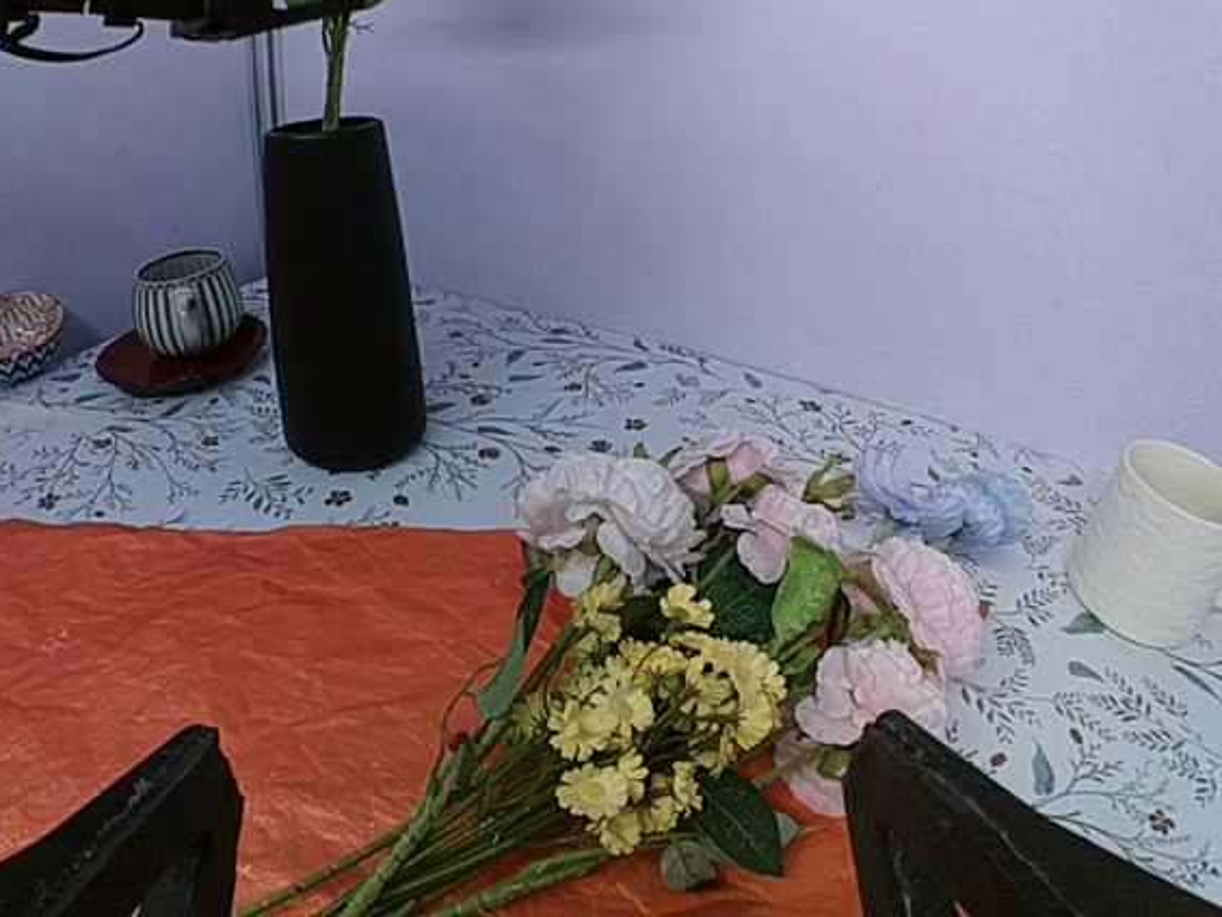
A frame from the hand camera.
Suppose I mirror this picture across its horizontal axis. Would the white mug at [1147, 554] then appear on the right or left? Return JSON. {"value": "right"}
After rotating the frame by 180°, which direction from the black vase, right or left, would you look to find the white mug? Return JSON. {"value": "left"}
Scanning the photo from its right edge to its left, does the centre come after or before the black vase? Return JSON. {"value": "before"}
A gripper starting at the camera moves straight at a fixed speed. Which of the black vase or the white mug takes more time to reach? Return JSON. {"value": "the black vase"}
Would it be correct to say the white mug sits farther from the lens than the black vase? Return JSON. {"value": "no"}
